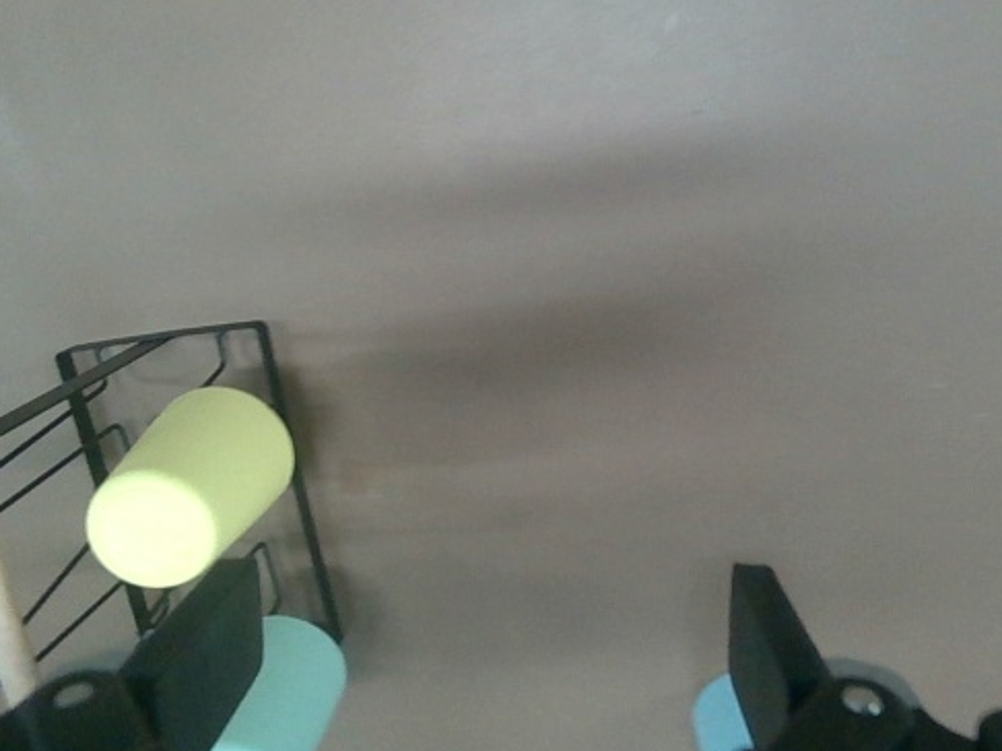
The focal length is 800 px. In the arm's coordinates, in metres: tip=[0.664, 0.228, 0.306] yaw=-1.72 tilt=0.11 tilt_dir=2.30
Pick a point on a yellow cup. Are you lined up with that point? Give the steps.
Yellow cup: at (209, 463)
Where the gripper would land: (569, 286)
Offset right in the image ≈ -0.160 m
Offset up in the image ≈ -0.056 m
Image right, in the arm's axes = (cos(yaw), sin(yaw)) = (cos(-1.72), sin(-1.72)) = (-0.149, -0.989)
Image up, in the arm's axes = (-sin(yaw), cos(yaw)) = (0.989, -0.149)
Move = offset right × image right + offset up × image up = -0.160 × (-0.149, -0.989) + (-0.056) × (0.989, -0.149) = (-0.032, 0.167) m
Goal = tip + move = (0.664, 0.228) + (-0.032, 0.167) = (0.632, 0.395) m
Distance to move = √((-0.032)² + 0.167²) = 0.170 m
Lined up (within 0.02 m)? 0.170 ≥ 0.02, so no
